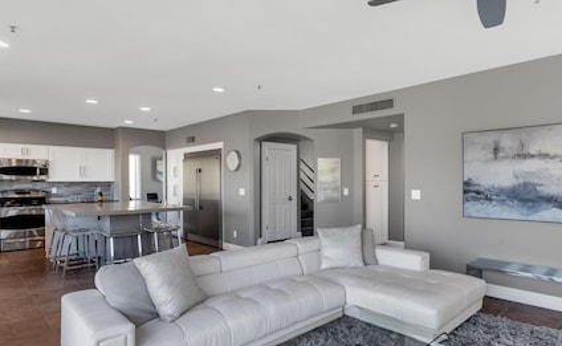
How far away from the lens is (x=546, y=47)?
3.51 meters

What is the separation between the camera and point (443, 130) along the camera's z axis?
4560 millimetres

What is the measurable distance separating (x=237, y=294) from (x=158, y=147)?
7311 millimetres

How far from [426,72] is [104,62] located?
366 cm

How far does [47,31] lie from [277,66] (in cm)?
215

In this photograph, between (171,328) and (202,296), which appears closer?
(171,328)

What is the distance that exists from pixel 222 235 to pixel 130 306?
5050 mm

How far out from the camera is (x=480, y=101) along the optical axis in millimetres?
4228

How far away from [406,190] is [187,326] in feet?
11.7

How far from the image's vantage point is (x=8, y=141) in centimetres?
795

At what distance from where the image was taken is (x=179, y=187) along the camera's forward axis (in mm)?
9056

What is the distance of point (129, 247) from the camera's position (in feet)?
19.3

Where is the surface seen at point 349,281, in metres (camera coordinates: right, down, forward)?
(0.63, 1.00, 3.25)

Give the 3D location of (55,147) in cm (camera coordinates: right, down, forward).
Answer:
(-467, -47, 835)

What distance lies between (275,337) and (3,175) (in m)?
7.40

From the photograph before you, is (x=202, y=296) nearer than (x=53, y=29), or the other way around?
(x=202, y=296)

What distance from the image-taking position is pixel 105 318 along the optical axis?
2.11 metres

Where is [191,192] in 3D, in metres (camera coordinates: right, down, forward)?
(-1.97, 0.48, 8.58)

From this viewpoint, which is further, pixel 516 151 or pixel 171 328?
pixel 516 151

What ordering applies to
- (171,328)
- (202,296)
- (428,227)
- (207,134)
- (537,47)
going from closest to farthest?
1. (171,328)
2. (202,296)
3. (537,47)
4. (428,227)
5. (207,134)

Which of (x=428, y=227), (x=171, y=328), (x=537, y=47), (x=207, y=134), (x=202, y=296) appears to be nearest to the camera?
(x=171, y=328)

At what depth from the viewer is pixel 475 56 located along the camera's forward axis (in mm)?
3809

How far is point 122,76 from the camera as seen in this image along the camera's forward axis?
16.1 feet
